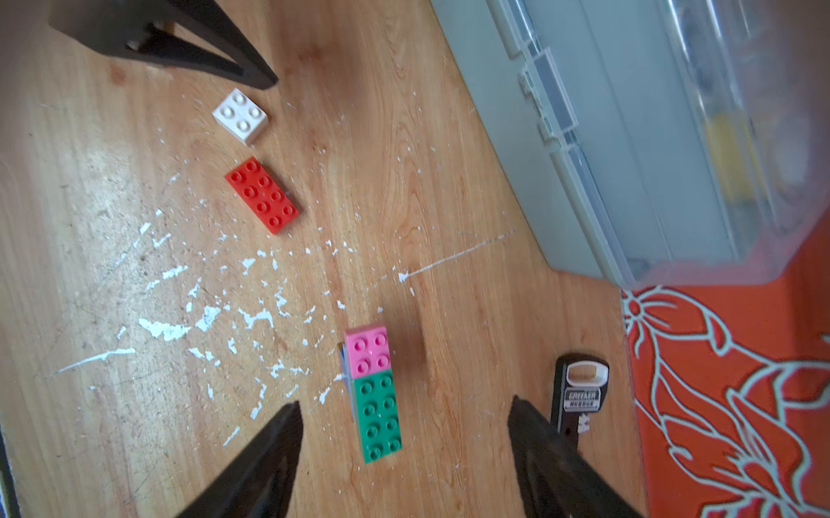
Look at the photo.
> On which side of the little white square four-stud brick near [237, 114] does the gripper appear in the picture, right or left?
right
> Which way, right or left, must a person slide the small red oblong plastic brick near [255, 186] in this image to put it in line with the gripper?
right
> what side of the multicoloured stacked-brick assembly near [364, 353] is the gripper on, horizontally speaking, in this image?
right
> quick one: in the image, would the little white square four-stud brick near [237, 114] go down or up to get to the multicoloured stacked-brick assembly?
down
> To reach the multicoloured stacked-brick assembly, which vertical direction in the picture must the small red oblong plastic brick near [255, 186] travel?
down
